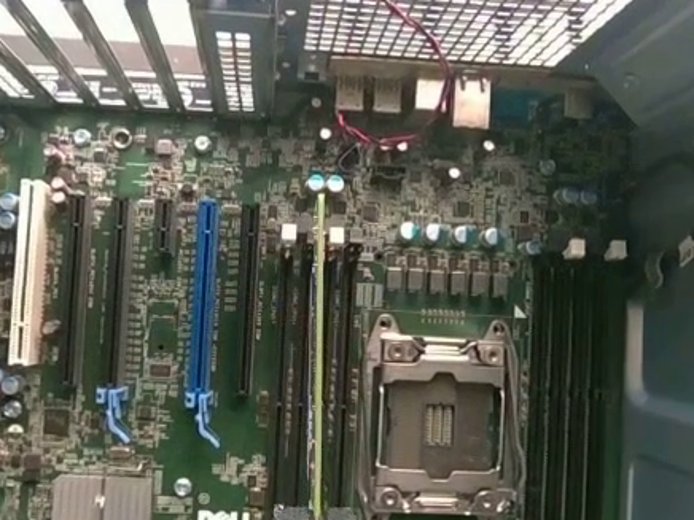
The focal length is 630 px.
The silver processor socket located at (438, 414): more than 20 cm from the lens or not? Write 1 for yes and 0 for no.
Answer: 1
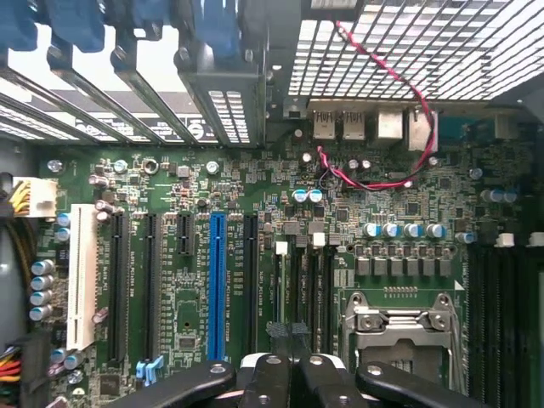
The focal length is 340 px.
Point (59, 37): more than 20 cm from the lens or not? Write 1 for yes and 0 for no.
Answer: 0
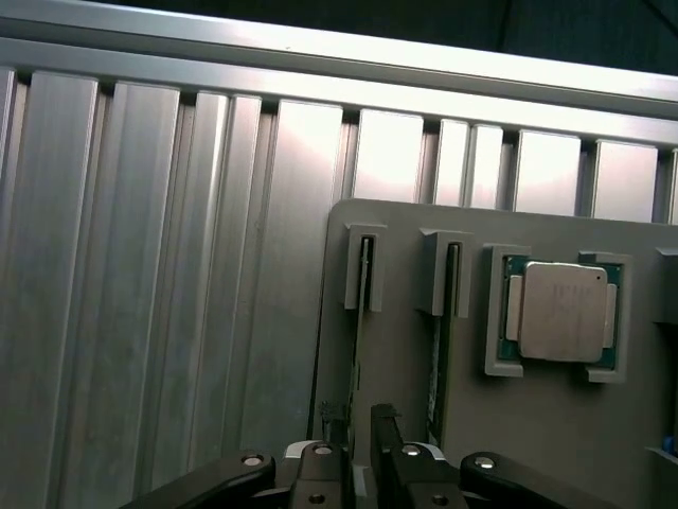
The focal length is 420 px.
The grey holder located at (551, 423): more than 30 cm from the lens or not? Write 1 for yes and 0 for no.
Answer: 0
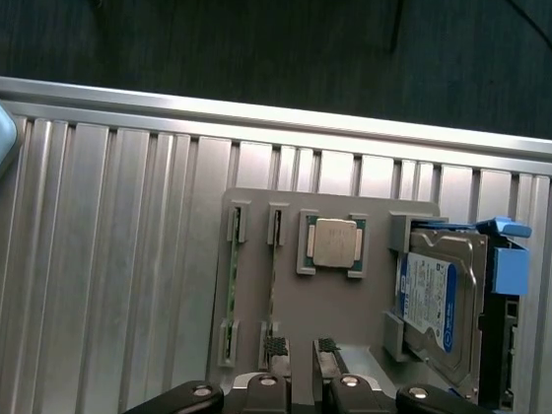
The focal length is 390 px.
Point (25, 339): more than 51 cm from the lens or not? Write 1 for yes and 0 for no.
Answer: 0
